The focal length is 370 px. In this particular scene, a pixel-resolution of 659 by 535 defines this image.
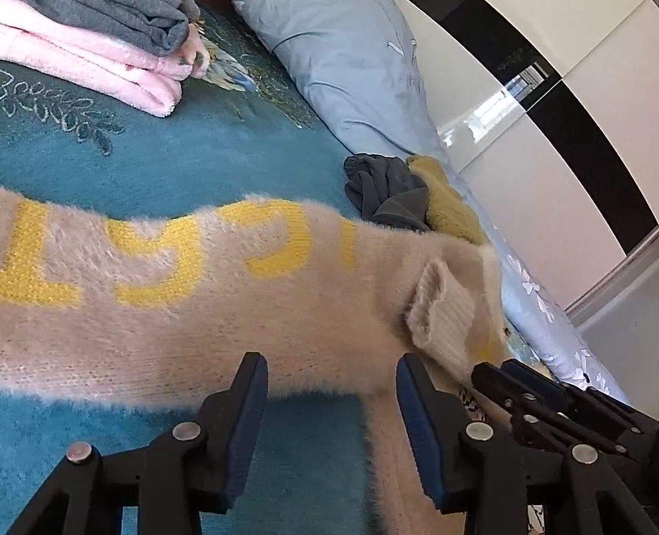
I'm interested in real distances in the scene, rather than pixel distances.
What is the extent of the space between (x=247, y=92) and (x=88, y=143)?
0.36 metres

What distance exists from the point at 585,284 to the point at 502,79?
125.2 centimetres

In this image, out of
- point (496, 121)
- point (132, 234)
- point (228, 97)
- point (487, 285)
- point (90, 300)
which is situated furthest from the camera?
point (496, 121)

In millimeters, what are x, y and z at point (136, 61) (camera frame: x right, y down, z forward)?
(-155, -165, 229)

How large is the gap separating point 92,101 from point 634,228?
2.34m

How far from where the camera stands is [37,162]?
0.479 feet

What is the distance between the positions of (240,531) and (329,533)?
4.7 centimetres

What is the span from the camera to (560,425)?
139 mm

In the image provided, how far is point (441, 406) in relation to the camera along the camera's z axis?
8.8 cm

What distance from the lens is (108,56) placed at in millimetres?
211

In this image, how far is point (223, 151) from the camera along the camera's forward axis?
0.32 metres

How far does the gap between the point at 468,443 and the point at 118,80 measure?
32.0cm

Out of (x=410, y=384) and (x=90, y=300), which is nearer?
(x=410, y=384)

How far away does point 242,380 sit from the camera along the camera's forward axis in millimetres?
97

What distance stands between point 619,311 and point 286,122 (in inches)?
158.82

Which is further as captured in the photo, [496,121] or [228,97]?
[496,121]

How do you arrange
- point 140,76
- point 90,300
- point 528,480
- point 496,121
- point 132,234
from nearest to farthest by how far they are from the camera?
point 528,480 < point 90,300 < point 132,234 < point 140,76 < point 496,121

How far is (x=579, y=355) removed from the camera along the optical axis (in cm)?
75.0

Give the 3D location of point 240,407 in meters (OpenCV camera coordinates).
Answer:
(-0.023, 0.036, 0.086)

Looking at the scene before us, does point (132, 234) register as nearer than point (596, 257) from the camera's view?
Yes

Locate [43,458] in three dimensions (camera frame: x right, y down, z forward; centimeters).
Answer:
(-9.3, 6.2, 7.9)

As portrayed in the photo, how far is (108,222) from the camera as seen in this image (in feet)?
0.51

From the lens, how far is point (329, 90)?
0.67 metres
